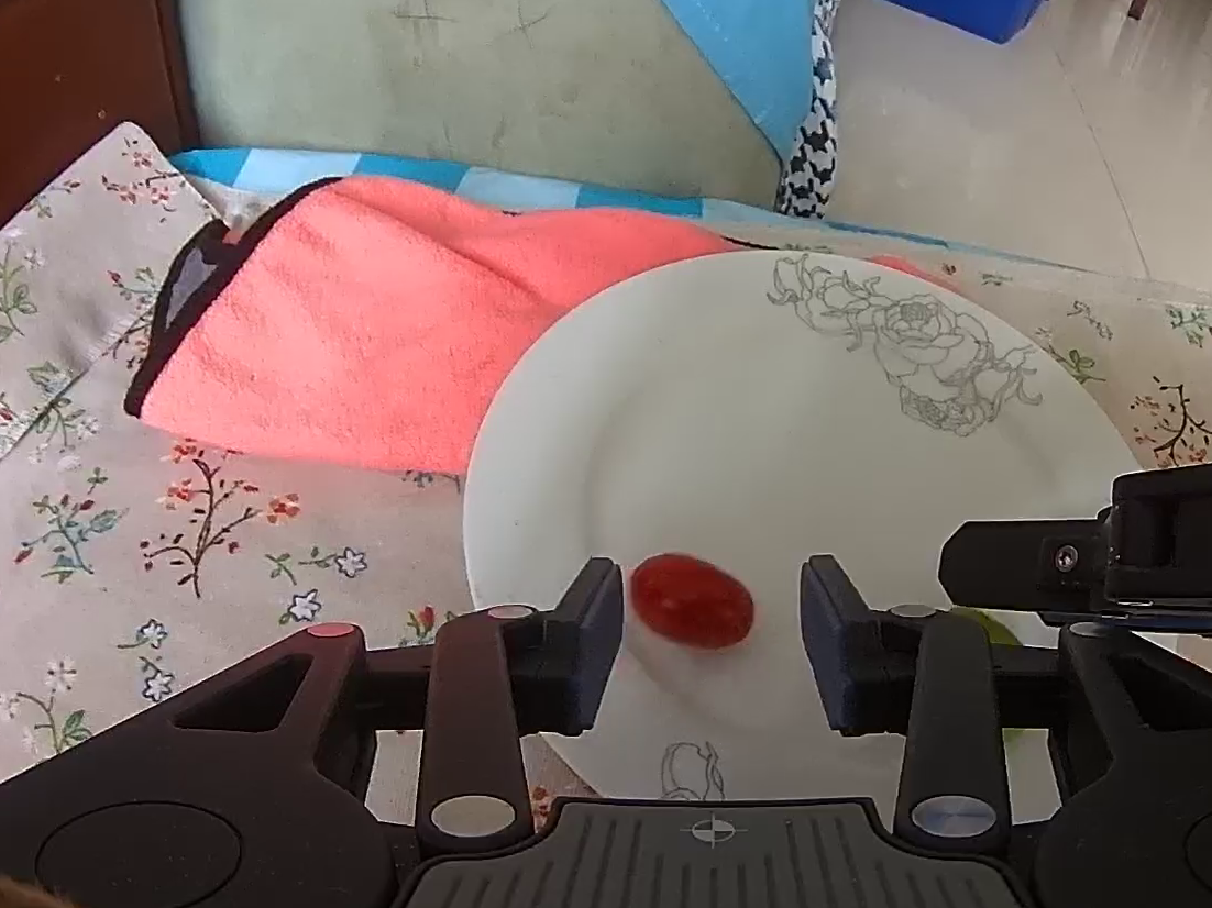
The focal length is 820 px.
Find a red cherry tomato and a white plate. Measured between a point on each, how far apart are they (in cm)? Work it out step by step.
Red cherry tomato: pixel (681, 594), depth ≈ 19.4 cm
White plate: pixel (755, 410), depth ≈ 24.7 cm
Gap across the image ≈ 4.7 cm
Depth gap = 24.7 - 19.4 = 5.3 cm
Straight-line distance = √(gap across the image² + depth gap²) = √(4.7² + 5.3²) = 7.1 cm
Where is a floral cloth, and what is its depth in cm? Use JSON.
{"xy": [45, 564], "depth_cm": 17.8}
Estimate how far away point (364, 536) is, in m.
0.21
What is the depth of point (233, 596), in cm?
18.7
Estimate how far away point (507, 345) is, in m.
0.24
